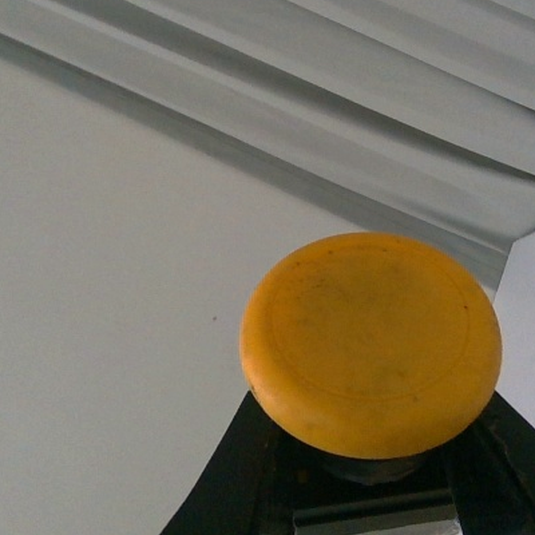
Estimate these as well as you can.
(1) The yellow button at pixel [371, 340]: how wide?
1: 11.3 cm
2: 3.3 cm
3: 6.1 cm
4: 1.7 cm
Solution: 2: 3.3 cm
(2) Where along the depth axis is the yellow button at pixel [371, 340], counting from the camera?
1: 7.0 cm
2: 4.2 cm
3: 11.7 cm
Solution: 1: 7.0 cm
